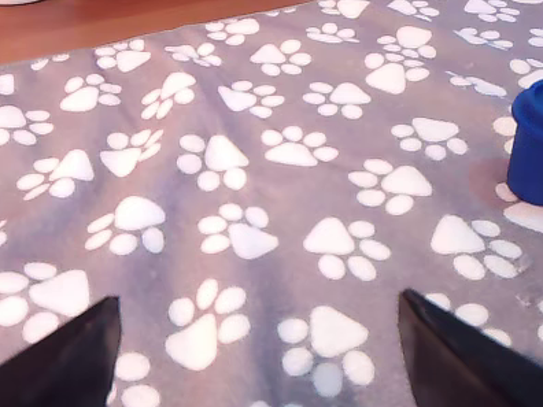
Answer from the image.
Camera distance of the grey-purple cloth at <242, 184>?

Around 26.7 centimetres.

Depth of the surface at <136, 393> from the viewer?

19.5 centimetres from the camera.

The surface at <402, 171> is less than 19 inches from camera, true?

yes

